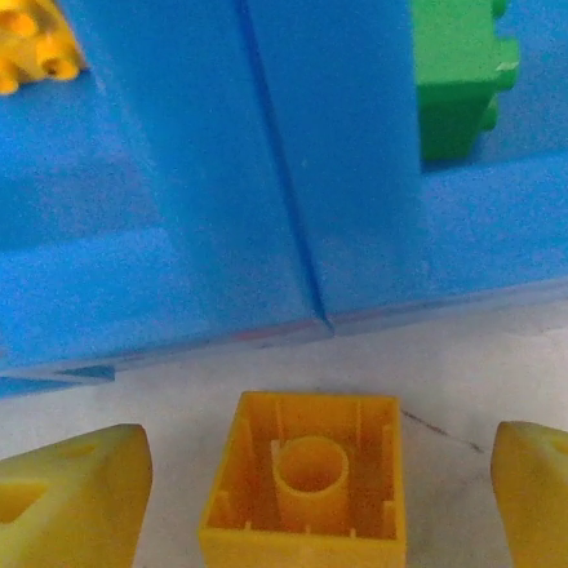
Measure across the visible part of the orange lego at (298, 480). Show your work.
True span ≈ 3.0 cm
Edge pixels: (216, 480), (402, 480)
Apparent span = 402 - 216 = 186 px
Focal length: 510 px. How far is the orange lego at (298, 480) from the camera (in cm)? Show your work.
Depth = focal length * true span / apparent span = 510 * 3.0 / 186 = 8.2 cm
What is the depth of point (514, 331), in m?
0.108
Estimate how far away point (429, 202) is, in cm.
6.0
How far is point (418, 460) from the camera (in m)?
0.104
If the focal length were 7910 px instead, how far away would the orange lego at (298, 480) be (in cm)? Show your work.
Depth = focal length * true span / apparent span = 7910 * 3.0 / 186 = 127.6 cm
